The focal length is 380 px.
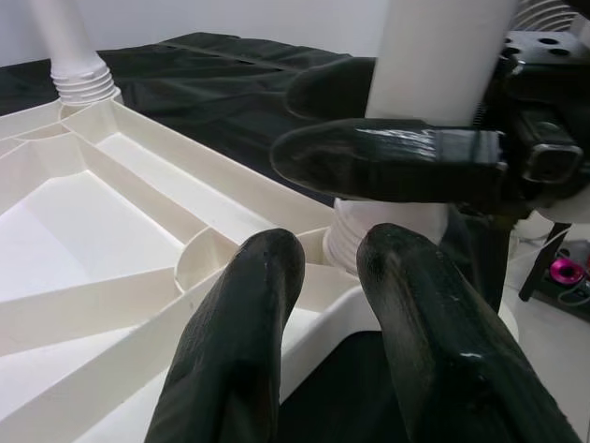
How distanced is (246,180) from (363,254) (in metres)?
0.163

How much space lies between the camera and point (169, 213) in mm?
234

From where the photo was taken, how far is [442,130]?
110 millimetres

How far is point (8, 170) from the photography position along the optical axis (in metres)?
0.280

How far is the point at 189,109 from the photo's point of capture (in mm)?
398

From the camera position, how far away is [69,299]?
0.178 meters

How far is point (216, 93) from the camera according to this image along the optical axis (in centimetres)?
43.4

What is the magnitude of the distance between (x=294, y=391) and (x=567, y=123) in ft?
0.466

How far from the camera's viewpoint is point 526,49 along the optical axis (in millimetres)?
118

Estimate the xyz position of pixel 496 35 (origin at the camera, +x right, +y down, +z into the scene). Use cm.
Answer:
(5.7, -5.2, 10.6)

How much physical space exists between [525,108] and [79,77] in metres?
0.355

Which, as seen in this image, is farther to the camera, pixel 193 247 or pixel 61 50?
pixel 61 50

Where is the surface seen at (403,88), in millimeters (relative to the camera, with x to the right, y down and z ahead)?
(33, -41, 116)

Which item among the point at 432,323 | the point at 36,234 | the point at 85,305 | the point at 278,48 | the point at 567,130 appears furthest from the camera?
the point at 278,48

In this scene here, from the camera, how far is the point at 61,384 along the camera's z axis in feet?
0.443

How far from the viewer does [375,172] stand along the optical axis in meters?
0.112

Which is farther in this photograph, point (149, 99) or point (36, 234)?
point (149, 99)

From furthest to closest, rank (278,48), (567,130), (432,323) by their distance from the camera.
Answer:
(278,48) > (567,130) > (432,323)

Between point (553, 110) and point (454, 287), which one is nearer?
point (454, 287)

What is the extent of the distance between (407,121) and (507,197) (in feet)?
0.132

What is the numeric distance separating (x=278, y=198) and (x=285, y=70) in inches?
12.85

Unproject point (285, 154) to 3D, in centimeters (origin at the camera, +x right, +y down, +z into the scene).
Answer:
(-0.3, -2.2, 12.5)

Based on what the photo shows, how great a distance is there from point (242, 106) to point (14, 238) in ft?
0.802
